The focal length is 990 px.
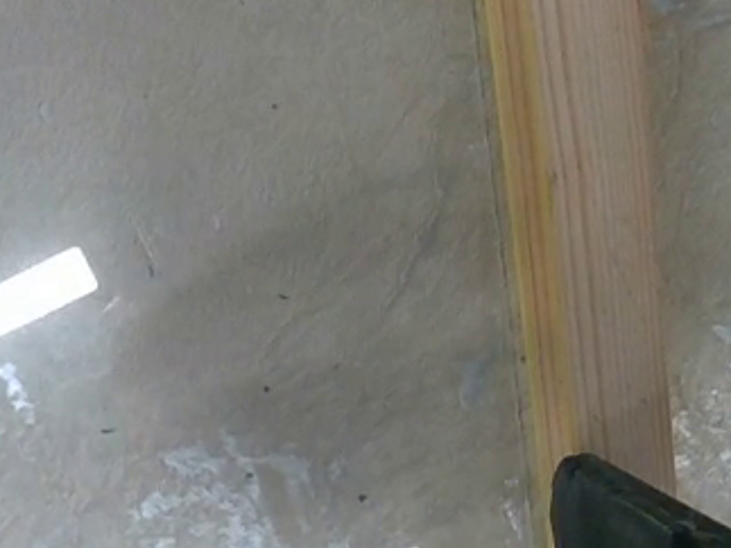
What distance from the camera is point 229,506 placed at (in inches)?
7.24

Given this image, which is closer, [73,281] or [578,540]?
[578,540]

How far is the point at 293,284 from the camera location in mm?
174

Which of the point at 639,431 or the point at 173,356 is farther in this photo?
the point at 173,356

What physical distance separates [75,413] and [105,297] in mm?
24

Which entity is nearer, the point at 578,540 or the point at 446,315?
the point at 578,540

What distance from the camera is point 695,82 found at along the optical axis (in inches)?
6.36

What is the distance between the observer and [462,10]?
0.163m

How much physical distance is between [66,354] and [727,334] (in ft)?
0.383

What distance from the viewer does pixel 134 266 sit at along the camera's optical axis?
0.176m

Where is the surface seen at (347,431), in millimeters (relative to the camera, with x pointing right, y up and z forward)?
(-4, -29, 179)

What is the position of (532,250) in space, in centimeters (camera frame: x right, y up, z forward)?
(2.5, 0.3, 15.7)

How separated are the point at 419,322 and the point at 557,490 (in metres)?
0.039

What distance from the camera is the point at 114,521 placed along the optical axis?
0.613 feet

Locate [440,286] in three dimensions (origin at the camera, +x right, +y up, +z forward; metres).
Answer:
(0.012, -0.002, 0.172)

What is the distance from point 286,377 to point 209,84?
5.3cm

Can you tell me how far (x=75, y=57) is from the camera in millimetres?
169

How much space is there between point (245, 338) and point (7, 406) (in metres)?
0.050

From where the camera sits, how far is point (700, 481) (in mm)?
175

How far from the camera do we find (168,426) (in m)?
0.182

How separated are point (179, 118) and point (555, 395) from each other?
0.255 ft
